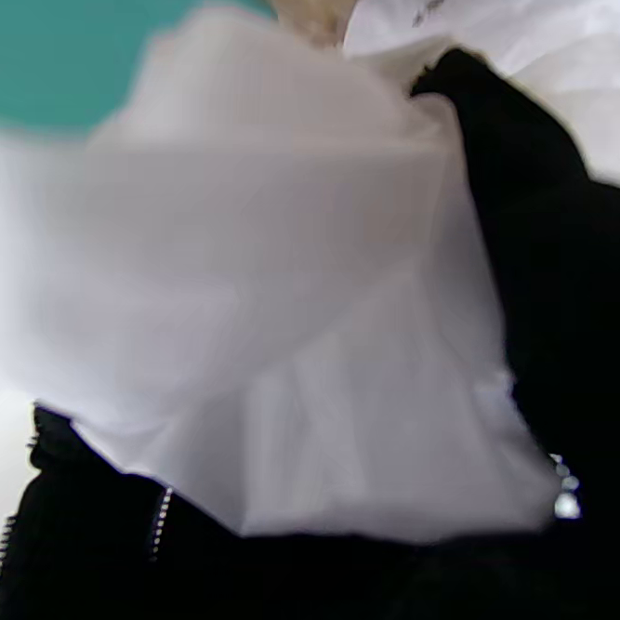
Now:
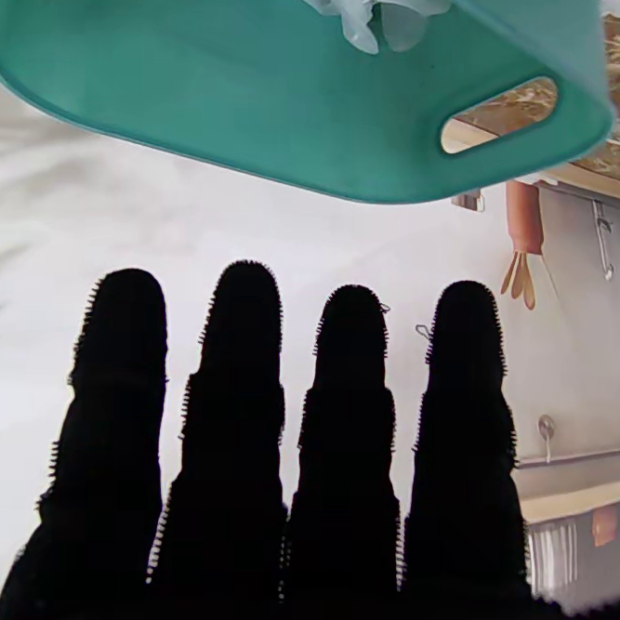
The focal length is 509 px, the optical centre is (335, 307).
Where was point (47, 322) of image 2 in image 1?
out of view
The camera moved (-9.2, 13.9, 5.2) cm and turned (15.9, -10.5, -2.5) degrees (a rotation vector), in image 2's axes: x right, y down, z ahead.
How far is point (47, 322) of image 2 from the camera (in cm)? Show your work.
In image 1: out of view, so can't triangulate
Depth by eye ≈ 40.0 cm
